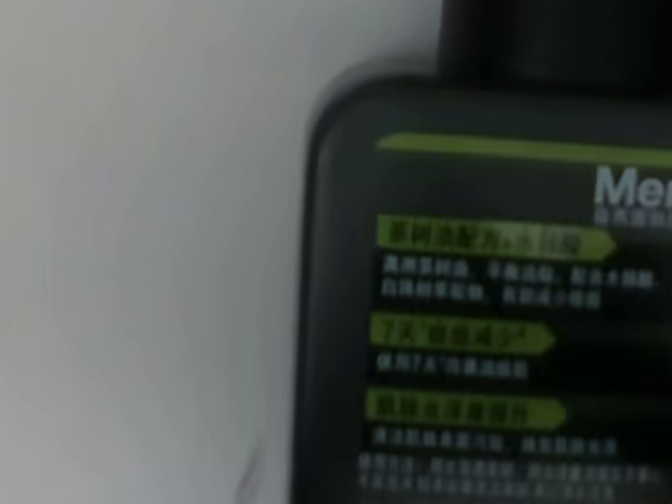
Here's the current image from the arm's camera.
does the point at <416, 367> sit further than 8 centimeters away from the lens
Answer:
yep
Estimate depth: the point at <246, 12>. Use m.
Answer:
roughly 0.149 meters
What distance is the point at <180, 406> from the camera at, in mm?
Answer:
roughly 157 millimeters
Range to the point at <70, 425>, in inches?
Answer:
roughly 6.2 inches
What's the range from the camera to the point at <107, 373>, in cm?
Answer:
roughly 15.6 centimeters
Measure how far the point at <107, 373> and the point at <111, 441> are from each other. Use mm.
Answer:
roughly 9 millimeters
